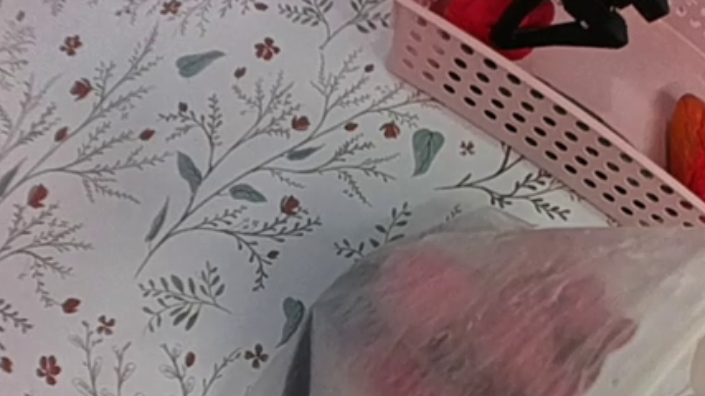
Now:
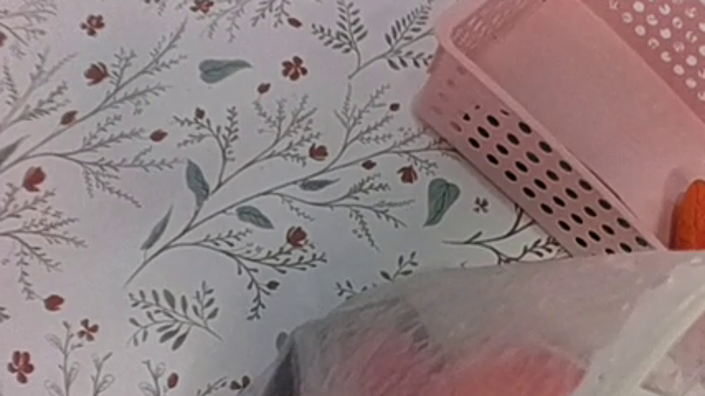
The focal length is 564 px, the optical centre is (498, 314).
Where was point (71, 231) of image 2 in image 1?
[78, 237]
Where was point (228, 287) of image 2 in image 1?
[231, 263]
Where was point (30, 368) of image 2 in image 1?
[57, 370]
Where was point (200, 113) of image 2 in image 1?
[183, 106]
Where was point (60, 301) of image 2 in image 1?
[76, 302]
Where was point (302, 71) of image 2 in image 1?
[275, 50]
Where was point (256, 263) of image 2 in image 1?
[255, 236]
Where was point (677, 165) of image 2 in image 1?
[664, 83]
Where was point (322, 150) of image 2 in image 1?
[304, 121]
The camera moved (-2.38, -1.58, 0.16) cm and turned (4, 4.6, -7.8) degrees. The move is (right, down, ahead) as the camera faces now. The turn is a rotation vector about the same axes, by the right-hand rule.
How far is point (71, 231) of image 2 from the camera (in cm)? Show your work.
In image 1: (78, 237)
Lens distortion: too large to triangulate
Depth ≈ 24.5 cm
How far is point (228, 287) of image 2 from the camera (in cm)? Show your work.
In image 1: (231, 263)
Lens distortion: too large to triangulate
Depth ≈ 27.8 cm
